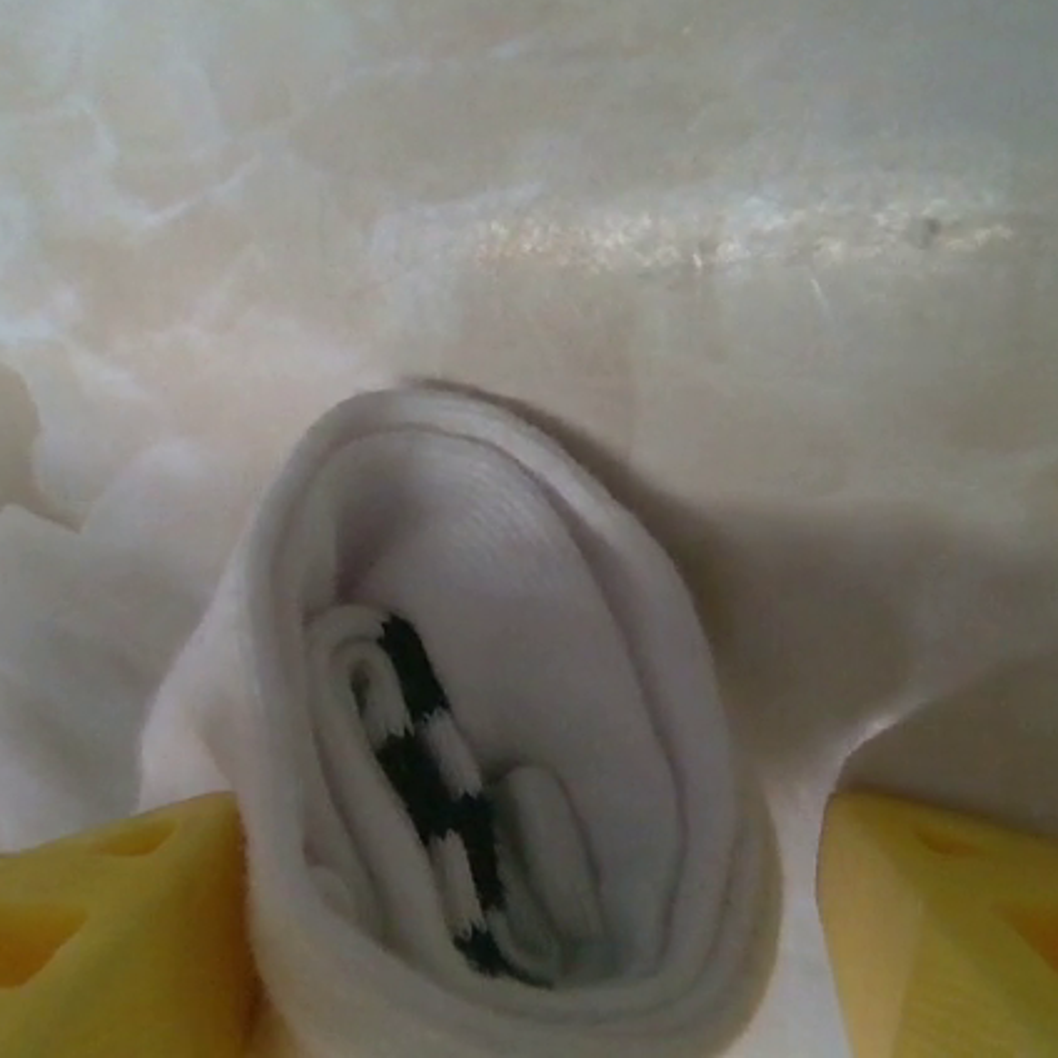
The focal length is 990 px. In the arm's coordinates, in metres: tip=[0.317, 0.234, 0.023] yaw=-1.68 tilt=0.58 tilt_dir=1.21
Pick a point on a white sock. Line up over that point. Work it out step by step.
White sock: at (567, 607)
Where the gripper would land: (545, 840)
Gap right in the picture ~ -0.002 m
Gap up in the picture ~ 0.021 m
Picture right, in the arm's axes = (cos(yaw), sin(yaw)) = (cos(-1.68), sin(-1.68)) = (-0.109, -0.994)
Picture up, in the arm's axes = (-sin(yaw), cos(yaw)) = (0.994, -0.109)
Move = gap right * picture right + gap up * picture up = -0.002 * (-0.109, -0.994) + 0.021 * (0.994, -0.109) = (0.021, 0.000) m
Goal = tip + move = (0.317, 0.234) + (0.021, 0.000) = (0.338, 0.234) m
Length of the move = sqrt(0.021**2 + 0.000**2) = 0.021 m
Lined up to begin with (within 0.02 m)? 0.021 >= 0.02, so no
